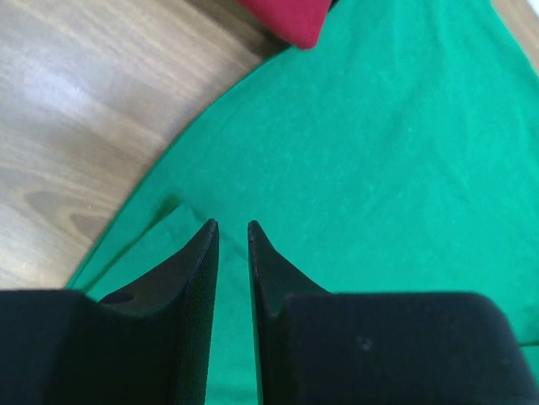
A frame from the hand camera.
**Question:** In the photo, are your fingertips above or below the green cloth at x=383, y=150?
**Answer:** The fingertips appear below the green cloth at x=383, y=150 in the photo.

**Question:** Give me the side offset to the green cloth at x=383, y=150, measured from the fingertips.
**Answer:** It comes to 4.0 inches to the right.

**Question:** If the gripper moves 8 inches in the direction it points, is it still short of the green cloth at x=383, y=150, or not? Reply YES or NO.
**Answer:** NO.

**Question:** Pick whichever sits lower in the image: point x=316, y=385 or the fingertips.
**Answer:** Point x=316, y=385 is lower in the image.

